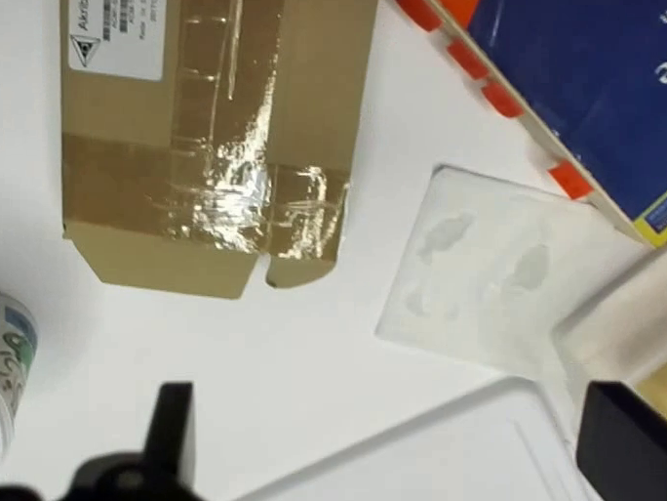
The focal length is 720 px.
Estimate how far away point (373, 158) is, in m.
0.454
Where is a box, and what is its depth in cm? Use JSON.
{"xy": [215, 120], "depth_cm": 38.2}
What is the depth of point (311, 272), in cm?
41.8
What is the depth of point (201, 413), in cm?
53.8
